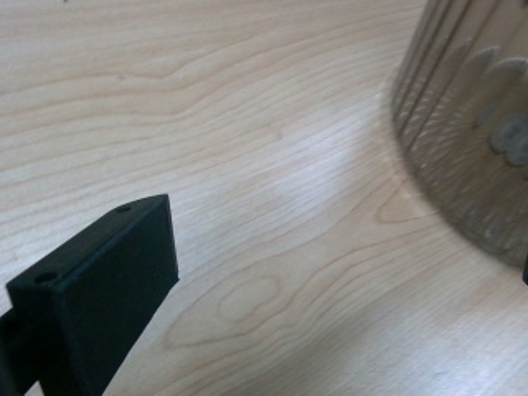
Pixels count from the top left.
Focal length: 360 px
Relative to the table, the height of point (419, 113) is 2.4cm.
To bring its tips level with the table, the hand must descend 3.7cm.
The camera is 13.5cm above the table.
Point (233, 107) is 0.0cm above the table.
